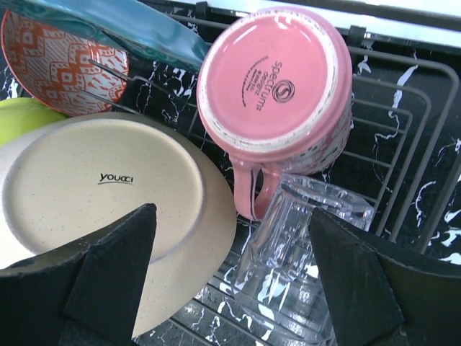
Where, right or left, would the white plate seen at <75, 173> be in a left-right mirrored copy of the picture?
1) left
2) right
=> 2) right
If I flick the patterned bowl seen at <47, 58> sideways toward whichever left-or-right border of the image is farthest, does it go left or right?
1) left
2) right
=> 2) right
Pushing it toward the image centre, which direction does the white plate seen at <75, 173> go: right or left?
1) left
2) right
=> 2) right
